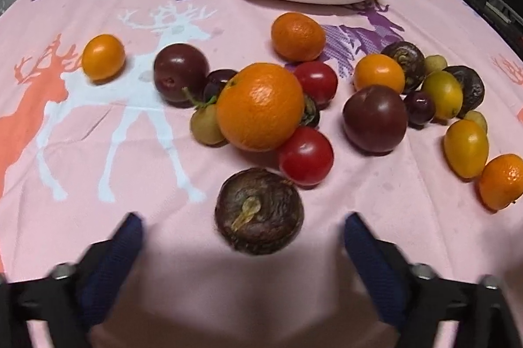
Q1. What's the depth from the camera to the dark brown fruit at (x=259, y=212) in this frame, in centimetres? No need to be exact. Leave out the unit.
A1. 12

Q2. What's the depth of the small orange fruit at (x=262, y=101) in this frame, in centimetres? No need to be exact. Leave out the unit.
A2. 12

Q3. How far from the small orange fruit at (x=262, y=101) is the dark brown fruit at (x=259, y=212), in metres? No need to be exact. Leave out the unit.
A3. 0.05

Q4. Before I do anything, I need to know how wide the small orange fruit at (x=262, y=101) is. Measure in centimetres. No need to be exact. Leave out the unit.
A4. 4

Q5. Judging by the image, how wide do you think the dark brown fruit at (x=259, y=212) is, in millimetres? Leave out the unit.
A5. 40

